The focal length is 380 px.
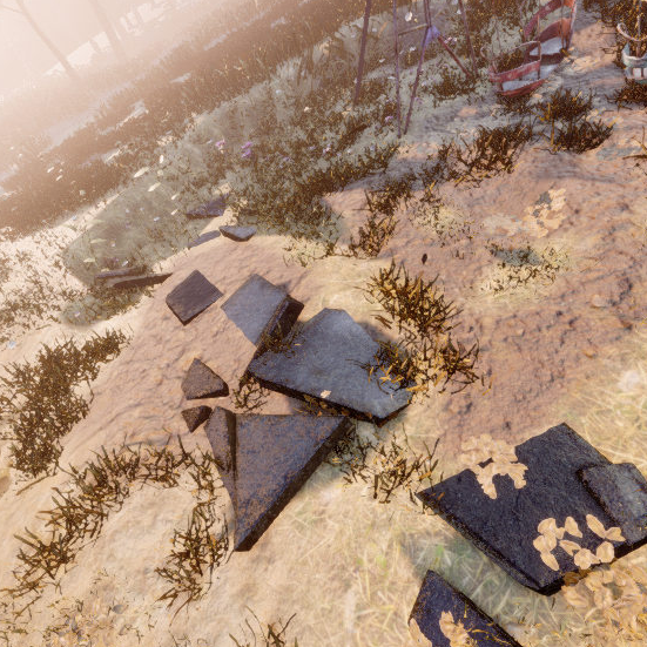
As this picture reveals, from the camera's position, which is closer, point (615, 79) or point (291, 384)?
point (291, 384)

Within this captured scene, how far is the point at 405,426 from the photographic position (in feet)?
15.4

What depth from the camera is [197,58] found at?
85.8ft

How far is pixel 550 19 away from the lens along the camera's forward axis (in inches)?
426

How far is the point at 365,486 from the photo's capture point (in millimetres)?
4369

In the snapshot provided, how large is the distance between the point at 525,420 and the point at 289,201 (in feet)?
25.3

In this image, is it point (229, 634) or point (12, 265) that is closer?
point (229, 634)

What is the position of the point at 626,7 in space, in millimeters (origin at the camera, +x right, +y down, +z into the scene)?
(7044, -7364, 9358)

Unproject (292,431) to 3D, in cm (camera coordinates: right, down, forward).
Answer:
(-39, 137, 469)

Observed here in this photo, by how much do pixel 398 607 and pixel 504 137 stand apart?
859cm

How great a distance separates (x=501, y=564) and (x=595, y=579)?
0.70 meters

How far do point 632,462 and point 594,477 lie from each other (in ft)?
1.44

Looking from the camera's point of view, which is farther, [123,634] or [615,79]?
[615,79]

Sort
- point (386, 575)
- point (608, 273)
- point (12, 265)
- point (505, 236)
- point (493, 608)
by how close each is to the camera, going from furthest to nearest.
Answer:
point (12, 265)
point (505, 236)
point (608, 273)
point (386, 575)
point (493, 608)

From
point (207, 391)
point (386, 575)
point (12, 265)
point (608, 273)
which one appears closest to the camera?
point (386, 575)

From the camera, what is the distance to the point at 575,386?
4.34 meters

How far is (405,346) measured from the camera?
5502 millimetres

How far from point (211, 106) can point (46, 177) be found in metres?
10.0

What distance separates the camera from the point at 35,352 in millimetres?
8716

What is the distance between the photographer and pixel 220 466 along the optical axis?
503 centimetres

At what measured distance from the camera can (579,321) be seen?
486 cm

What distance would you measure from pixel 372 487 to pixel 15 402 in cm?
789

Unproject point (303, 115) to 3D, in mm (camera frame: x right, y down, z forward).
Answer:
(-766, -7582, 13912)
